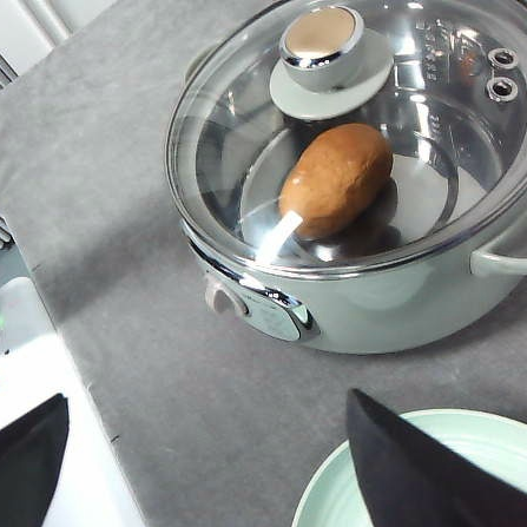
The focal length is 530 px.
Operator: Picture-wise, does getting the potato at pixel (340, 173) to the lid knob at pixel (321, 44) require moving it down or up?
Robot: up
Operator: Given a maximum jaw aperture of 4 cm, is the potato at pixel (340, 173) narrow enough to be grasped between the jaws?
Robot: nope
